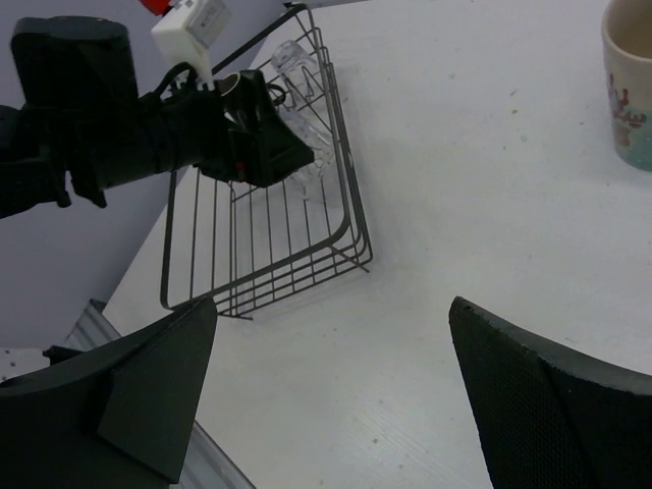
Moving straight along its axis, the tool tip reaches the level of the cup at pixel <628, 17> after 21.5 centimeters.
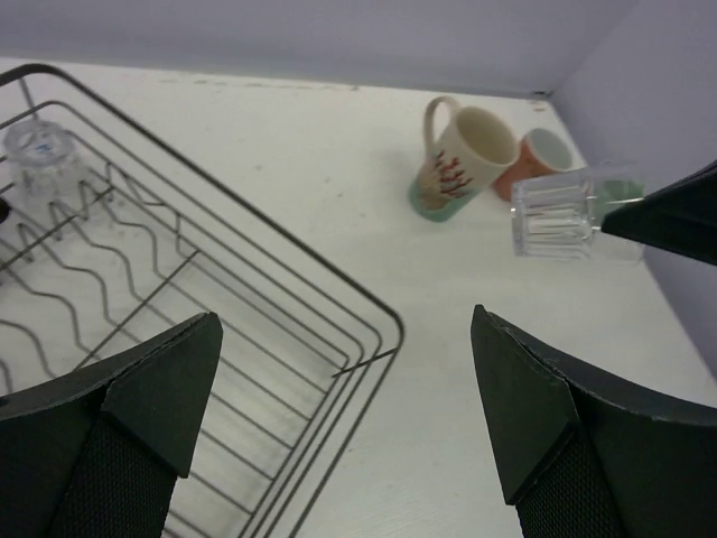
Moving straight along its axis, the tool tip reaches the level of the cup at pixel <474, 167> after 34.6 centimeters.
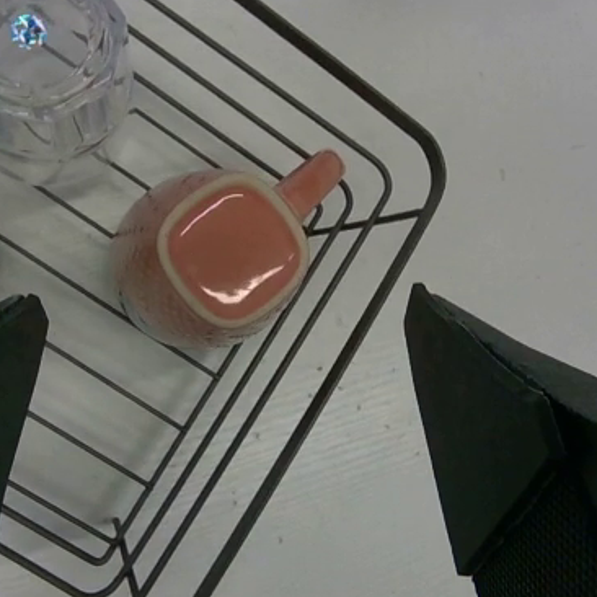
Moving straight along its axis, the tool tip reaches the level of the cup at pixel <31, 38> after 12.0 centimeters.
